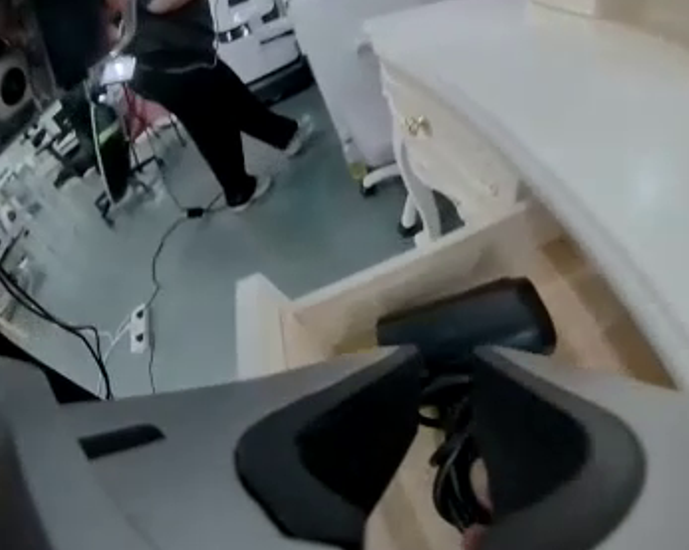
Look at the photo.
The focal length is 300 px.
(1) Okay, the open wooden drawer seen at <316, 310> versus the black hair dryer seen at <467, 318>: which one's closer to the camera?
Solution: black hair dryer
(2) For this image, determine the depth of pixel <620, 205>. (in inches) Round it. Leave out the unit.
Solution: 5
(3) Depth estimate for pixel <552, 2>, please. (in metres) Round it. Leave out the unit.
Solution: 0.27
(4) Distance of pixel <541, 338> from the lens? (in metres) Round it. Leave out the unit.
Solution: 0.17
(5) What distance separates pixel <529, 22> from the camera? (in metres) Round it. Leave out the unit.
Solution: 0.28
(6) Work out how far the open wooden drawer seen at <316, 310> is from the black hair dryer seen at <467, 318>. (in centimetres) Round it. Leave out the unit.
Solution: 11
